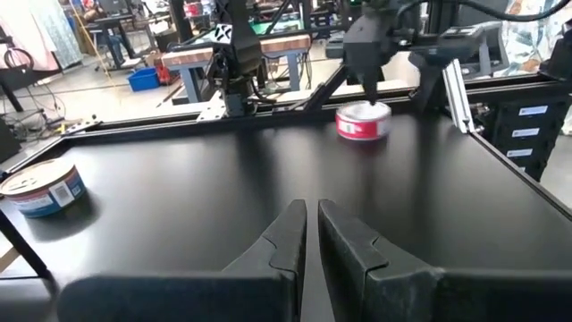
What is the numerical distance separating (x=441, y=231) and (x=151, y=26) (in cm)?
499.8

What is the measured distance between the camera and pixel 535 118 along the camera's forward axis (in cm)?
54.0

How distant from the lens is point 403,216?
0.30m

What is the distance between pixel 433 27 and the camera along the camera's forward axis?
0.45 meters

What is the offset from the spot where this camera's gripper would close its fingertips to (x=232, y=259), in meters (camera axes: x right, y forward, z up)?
(-0.064, 0.170, -0.074)

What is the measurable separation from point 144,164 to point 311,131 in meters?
0.28

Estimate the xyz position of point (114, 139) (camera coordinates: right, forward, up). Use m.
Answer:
(-0.347, 0.576, 0.049)

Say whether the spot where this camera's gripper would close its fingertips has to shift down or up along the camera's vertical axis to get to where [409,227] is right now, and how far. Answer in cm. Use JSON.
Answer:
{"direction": "down", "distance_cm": 4.4}

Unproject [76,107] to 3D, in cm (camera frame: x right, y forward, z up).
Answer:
(-270.5, 366.0, 71.5)

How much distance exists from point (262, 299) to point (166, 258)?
29.5 cm

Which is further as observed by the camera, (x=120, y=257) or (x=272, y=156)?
(x=272, y=156)

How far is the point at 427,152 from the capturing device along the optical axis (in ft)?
1.30

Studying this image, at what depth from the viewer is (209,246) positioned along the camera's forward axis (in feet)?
0.98

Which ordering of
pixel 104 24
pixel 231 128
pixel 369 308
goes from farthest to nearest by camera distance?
pixel 104 24 → pixel 231 128 → pixel 369 308

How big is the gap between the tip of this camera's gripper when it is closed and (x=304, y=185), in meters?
0.26

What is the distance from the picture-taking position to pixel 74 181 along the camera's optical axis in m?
0.41

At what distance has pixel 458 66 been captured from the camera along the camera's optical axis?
44.9 centimetres

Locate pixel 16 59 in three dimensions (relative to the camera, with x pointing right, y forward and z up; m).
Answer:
(-3.318, 3.505, 1.273)

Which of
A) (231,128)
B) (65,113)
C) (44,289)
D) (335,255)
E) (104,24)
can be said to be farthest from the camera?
(104,24)

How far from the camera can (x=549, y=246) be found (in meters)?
0.25

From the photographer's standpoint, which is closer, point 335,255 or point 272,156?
point 335,255

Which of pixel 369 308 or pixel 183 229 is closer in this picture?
pixel 369 308

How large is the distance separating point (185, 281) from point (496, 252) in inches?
11.63

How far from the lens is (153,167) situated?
461 mm

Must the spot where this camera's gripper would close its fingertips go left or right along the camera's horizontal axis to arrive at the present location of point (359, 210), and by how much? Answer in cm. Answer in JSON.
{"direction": "right", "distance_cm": 6.8}

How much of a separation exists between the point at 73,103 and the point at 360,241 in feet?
15.79

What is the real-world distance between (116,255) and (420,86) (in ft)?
1.67
